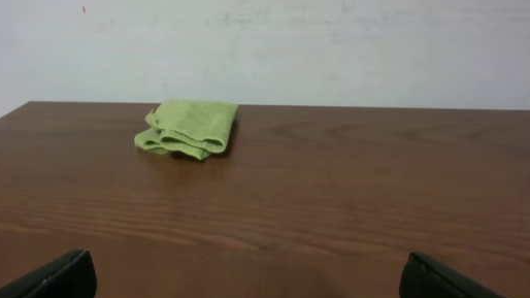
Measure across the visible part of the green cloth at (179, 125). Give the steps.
Actual size ≈ 12.5 cm
Opposite edges: (146, 121), (228, 133)
Size in pixels = √((228 − 146)² + (133 − 121)²) = 83 px
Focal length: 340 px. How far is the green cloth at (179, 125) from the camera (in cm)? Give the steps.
Depth = focal length × actual size / size in pixels = 340 × 12.5 / 83 = 51.2 cm
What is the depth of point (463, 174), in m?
0.414
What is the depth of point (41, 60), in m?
0.690
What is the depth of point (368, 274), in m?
0.294
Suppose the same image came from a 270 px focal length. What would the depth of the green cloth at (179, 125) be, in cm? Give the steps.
Depth = focal length × actual size / size in pixels = 270 × 12.5 / 83 = 40.7 cm
